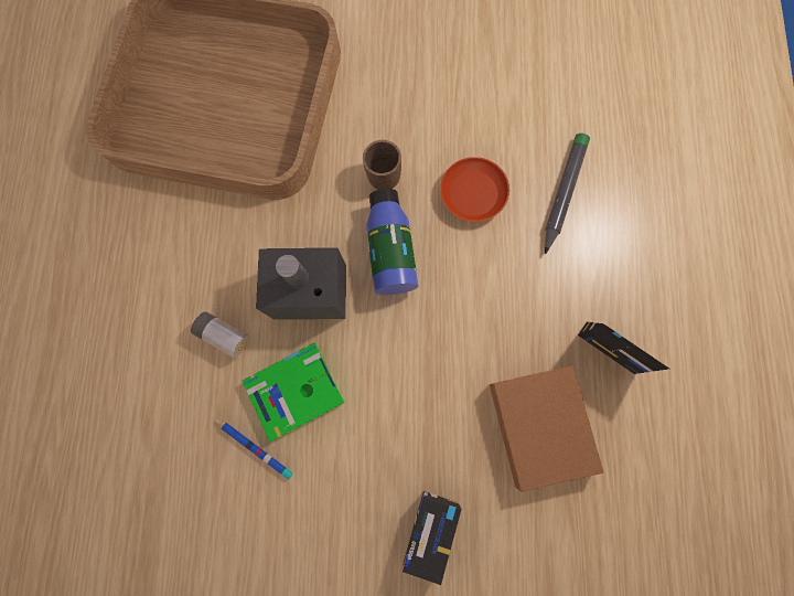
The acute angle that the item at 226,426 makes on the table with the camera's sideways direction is 35 deg.
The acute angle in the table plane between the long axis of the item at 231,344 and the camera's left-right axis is 29 deg.
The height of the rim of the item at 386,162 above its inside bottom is 3.5 cm.
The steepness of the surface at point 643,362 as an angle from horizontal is 90 deg.
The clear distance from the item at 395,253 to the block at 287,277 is 2.6 cm.
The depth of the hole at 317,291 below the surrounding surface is 1.5 cm.
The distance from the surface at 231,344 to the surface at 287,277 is 11.7 cm.
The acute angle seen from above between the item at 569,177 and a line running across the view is 70 deg.
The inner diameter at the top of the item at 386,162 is 3.4 cm.
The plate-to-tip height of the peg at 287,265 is 4.4 cm.
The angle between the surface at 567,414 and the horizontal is 0 deg.
